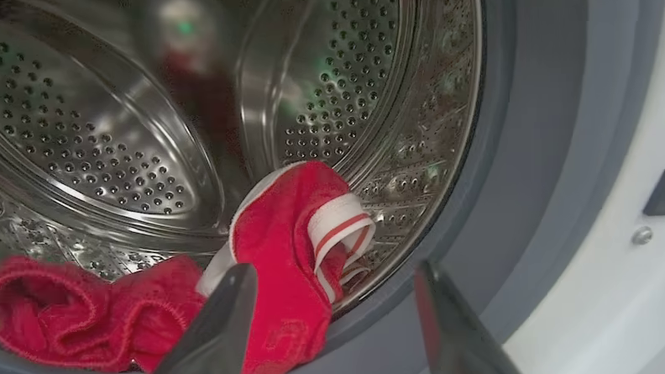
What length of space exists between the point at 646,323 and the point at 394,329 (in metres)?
0.125

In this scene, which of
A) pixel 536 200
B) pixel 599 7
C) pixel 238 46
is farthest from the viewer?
pixel 238 46

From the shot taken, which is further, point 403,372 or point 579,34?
point 403,372

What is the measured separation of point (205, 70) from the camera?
16.90 inches

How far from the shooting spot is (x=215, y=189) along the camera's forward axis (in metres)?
0.471

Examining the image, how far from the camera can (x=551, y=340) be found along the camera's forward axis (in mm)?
199

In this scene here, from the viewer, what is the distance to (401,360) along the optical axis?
0.653 ft

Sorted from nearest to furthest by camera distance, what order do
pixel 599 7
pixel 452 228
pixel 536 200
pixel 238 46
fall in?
pixel 599 7 < pixel 536 200 < pixel 452 228 < pixel 238 46

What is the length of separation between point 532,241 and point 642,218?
0.053 metres

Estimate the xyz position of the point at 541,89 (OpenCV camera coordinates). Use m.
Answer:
(0.073, -0.034, 0.142)

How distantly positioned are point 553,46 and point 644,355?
0.171 m

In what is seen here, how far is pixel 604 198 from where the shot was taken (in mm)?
153

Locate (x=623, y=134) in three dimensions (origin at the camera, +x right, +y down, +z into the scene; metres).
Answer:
(0.100, -0.018, 0.138)

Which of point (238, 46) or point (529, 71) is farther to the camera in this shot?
point (238, 46)

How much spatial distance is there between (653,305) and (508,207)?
10.1 cm

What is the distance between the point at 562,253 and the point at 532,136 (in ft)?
0.166

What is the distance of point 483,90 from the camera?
0.170 m

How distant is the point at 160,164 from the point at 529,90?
0.407 meters

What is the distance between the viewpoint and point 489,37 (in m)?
0.159

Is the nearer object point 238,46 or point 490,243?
point 490,243

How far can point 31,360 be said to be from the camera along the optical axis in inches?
8.10

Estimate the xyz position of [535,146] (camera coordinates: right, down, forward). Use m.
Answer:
(0.075, -0.015, 0.151)

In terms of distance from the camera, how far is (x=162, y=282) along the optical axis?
255 millimetres
